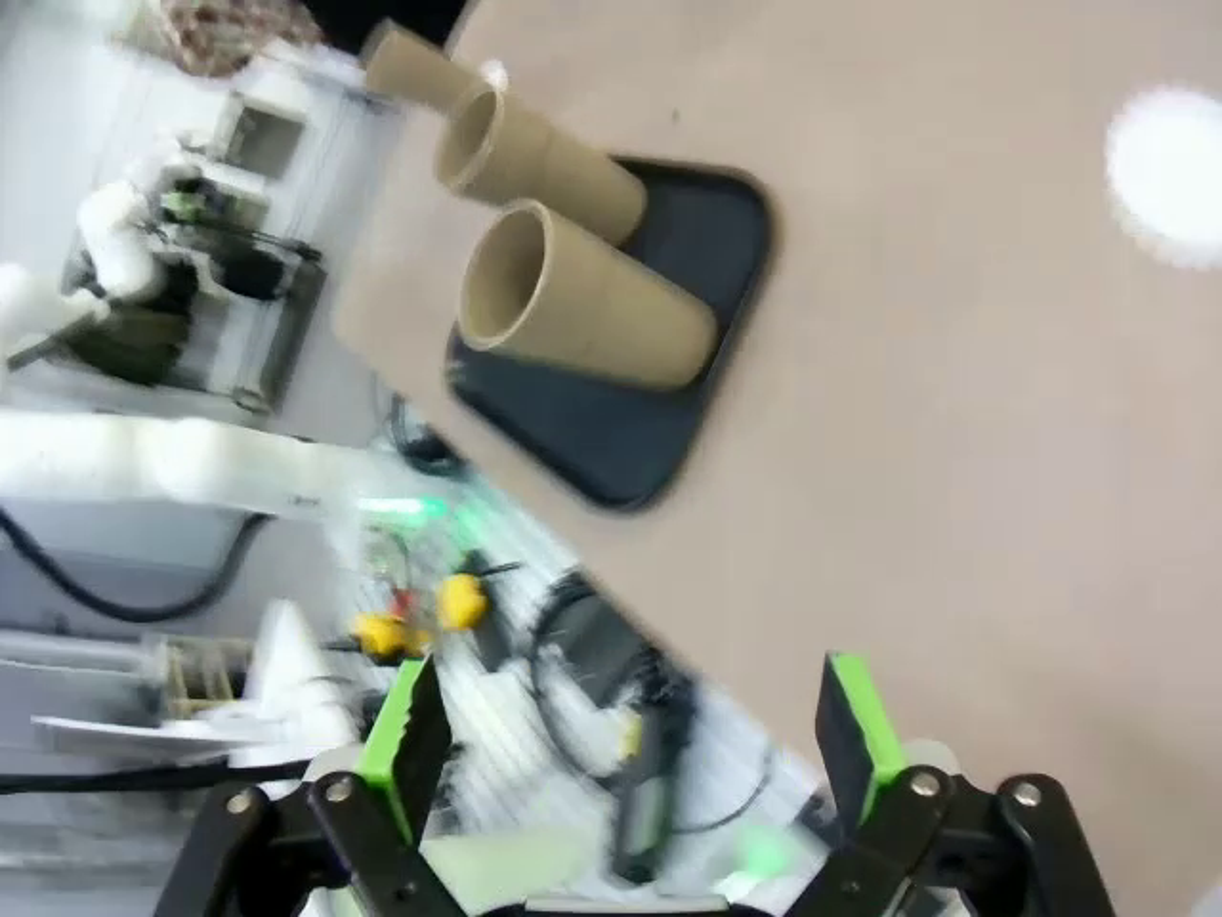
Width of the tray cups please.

roughly 3.1 inches

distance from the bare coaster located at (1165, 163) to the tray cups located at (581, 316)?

Roughly 13.6 inches in a straight line.

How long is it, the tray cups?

I'd guess 6.6 inches.

